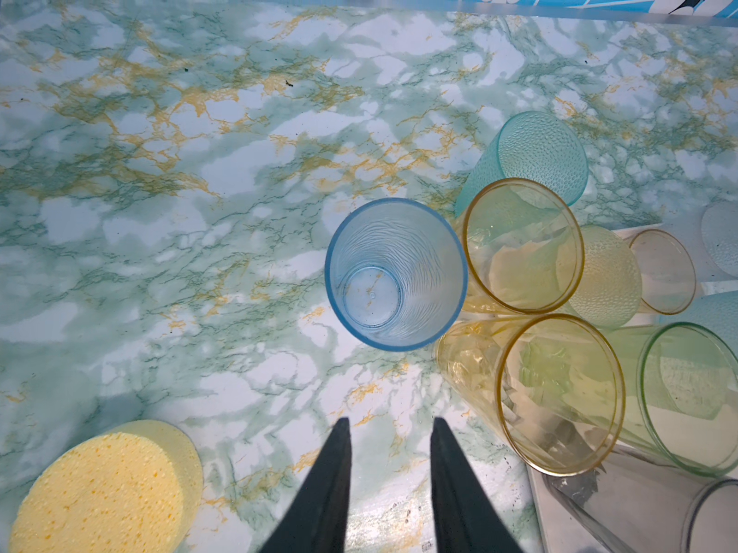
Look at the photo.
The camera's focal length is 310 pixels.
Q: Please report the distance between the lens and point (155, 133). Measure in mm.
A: 316
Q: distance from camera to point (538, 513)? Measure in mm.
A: 295
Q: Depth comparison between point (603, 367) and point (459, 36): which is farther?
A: point (459, 36)
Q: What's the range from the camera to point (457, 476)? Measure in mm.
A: 70
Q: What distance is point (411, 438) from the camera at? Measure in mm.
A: 298
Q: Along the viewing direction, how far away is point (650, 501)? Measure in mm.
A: 195
